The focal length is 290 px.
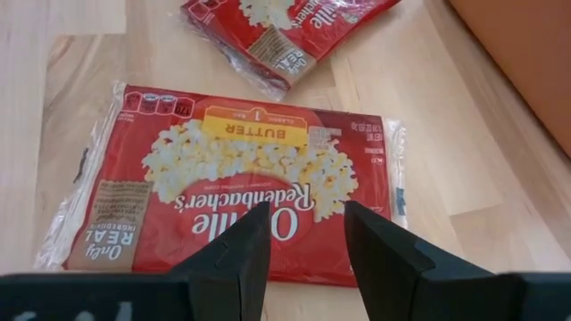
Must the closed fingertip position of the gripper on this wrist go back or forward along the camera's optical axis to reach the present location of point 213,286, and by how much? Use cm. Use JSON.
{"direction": "back", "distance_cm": 6.5}

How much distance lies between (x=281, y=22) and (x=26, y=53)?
0.532 feet

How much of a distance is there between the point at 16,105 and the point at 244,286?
183 mm

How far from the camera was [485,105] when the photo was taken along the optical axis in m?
0.224

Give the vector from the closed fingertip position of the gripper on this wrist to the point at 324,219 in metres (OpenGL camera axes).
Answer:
(0.010, -0.011, -0.041)

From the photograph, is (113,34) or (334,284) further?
(113,34)

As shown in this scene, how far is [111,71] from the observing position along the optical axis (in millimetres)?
181

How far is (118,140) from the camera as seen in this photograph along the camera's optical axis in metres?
0.155

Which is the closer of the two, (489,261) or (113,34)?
(489,261)

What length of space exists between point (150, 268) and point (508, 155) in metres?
0.241

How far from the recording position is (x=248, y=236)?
0.244ft

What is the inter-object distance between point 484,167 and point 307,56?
14.5 cm

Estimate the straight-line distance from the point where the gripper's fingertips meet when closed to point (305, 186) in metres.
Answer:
0.048

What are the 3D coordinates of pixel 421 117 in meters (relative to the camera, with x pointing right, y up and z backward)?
(0.099, 0.033, -0.208)

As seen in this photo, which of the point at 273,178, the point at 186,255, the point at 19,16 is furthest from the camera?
the point at 19,16

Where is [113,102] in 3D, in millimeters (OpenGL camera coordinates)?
(-100, 35, -168)

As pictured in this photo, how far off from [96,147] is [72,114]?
28 mm

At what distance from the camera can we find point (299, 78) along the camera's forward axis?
19.4cm

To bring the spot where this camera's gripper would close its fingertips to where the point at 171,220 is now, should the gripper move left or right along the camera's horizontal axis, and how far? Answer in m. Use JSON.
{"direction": "left", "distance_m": 0.065}

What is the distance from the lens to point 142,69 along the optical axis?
7.28 inches

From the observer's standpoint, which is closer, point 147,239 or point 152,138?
point 147,239

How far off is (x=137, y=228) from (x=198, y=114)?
0.229 ft

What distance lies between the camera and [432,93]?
8.64 inches

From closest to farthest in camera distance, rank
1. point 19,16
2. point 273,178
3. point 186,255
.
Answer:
1. point 186,255
2. point 273,178
3. point 19,16

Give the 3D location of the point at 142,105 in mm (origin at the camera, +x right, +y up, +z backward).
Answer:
(-81, 32, -164)

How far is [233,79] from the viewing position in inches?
7.61

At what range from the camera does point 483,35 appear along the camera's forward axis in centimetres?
24.1
